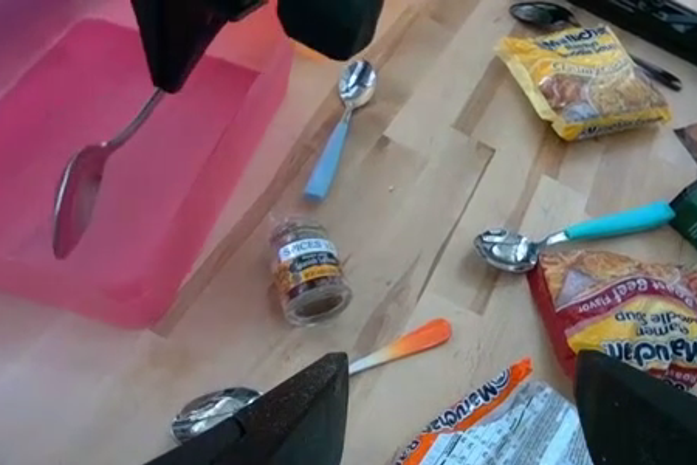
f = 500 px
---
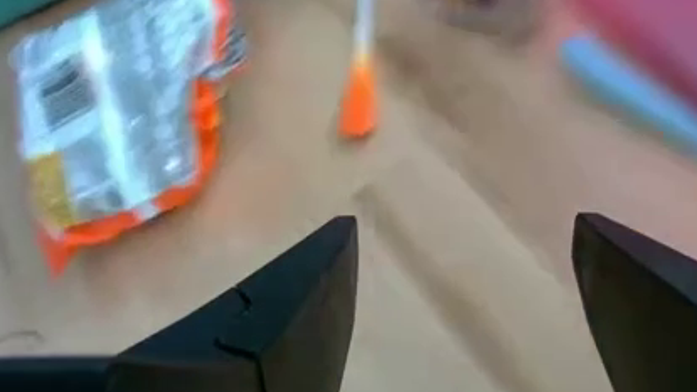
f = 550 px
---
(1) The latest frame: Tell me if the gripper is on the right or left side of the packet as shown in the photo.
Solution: Right
